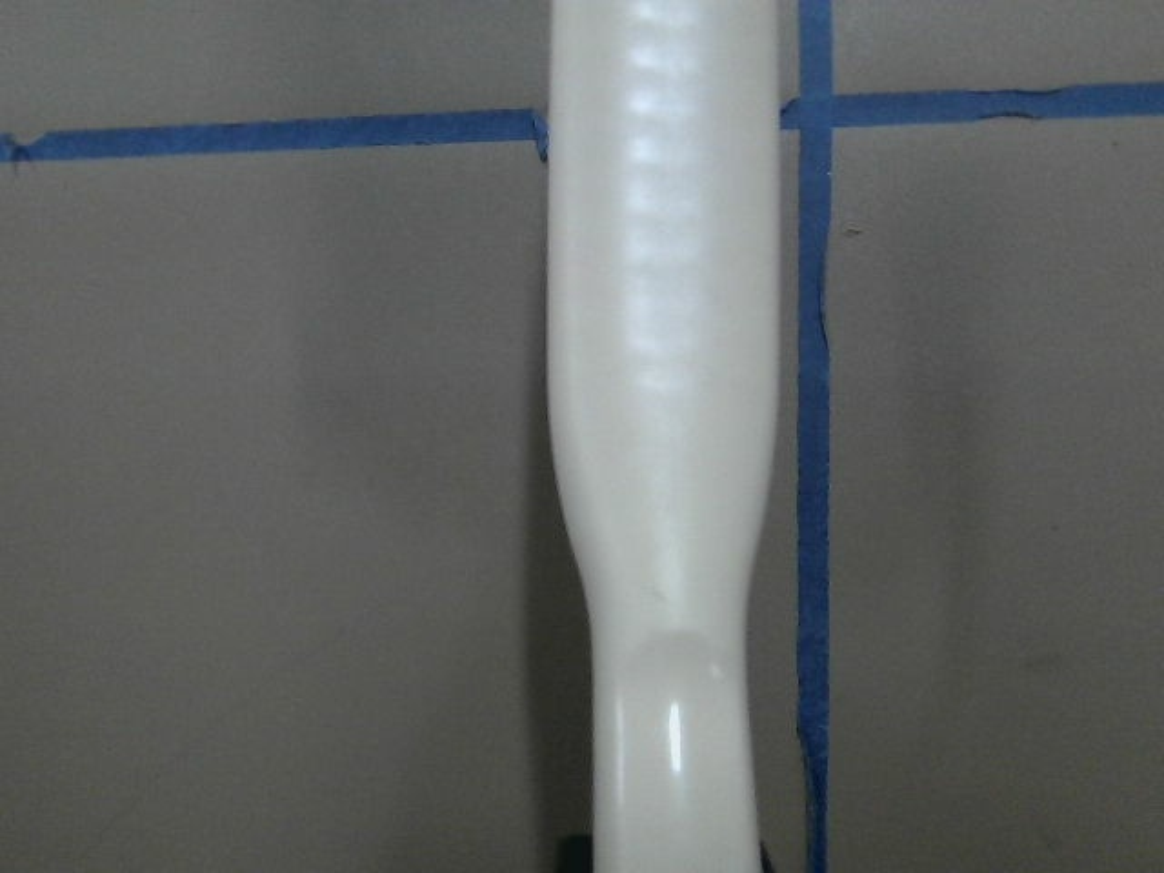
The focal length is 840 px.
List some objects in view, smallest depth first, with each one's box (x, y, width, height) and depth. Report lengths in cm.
blue tape: [780, 82, 384, 47], 25.5 cm
blue tape: [797, 0, 36, 873], 26.3 cm
blue tape: [0, 109, 547, 55], 27.2 cm

